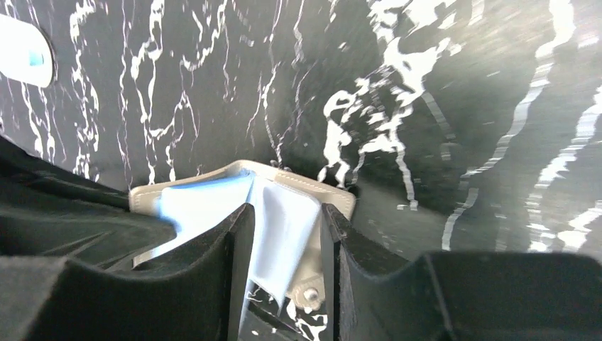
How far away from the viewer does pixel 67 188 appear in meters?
0.157

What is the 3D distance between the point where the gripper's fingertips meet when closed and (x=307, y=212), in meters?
0.058

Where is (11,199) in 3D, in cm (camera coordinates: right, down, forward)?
(-12.3, 1.1, 12.9)

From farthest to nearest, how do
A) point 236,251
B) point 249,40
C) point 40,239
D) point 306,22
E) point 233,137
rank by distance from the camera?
point 233,137 → point 249,40 → point 306,22 → point 40,239 → point 236,251

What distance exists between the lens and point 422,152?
0.611ft

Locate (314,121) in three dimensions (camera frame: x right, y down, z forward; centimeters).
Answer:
(0.9, -3.7, 21.7)

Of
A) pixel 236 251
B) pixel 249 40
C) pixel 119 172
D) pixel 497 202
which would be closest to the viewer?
pixel 236 251

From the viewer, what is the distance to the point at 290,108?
8.81 inches

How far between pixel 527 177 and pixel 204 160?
243 millimetres

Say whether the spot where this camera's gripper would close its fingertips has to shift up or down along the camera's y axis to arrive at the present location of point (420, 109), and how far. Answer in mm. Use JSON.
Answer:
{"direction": "up", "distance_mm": 56}

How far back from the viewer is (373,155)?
202 millimetres

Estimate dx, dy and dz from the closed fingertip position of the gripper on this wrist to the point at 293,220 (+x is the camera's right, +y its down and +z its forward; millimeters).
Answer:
(2, 14, 60)

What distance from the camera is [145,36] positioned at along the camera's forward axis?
0.280 m

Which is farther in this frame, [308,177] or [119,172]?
[119,172]

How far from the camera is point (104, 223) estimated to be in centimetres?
15.9

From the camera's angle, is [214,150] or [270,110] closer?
[270,110]

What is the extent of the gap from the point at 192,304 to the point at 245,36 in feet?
0.688

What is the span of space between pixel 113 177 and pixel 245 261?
323 millimetres

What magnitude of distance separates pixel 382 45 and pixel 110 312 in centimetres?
18.5

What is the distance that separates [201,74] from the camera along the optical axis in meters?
0.258

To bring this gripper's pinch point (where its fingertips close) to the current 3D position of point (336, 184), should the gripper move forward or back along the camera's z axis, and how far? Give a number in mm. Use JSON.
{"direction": "forward", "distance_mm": 72}

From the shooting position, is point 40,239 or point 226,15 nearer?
point 40,239

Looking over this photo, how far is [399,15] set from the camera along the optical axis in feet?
0.569

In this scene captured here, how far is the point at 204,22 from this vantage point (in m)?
0.243

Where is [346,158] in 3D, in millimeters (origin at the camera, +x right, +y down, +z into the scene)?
(31, -11, 212)

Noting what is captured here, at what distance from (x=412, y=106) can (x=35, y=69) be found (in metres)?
0.461

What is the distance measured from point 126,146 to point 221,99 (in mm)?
158
